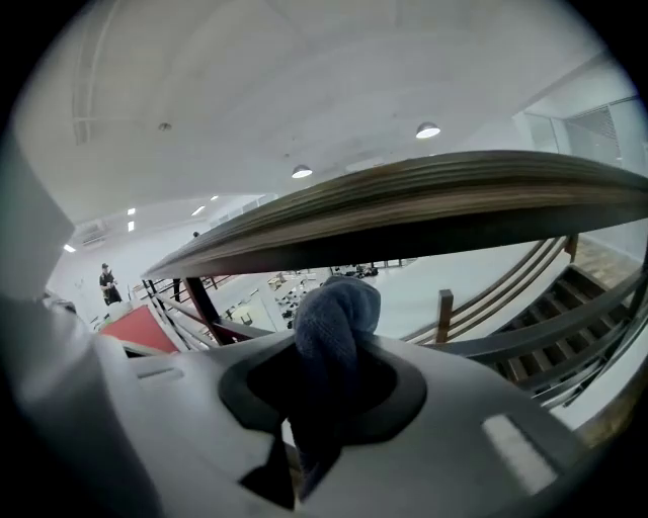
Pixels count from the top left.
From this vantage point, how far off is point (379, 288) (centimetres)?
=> I'd say 177.6 centimetres.
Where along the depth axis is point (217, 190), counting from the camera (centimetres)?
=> 288.1 centimetres, roughly.
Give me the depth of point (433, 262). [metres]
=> 1.442 metres, roughly.
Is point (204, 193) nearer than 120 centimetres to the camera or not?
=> no
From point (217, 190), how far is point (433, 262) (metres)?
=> Best guess: 4.226 metres.
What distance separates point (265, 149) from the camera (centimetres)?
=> Somewhere near 339.0 centimetres.
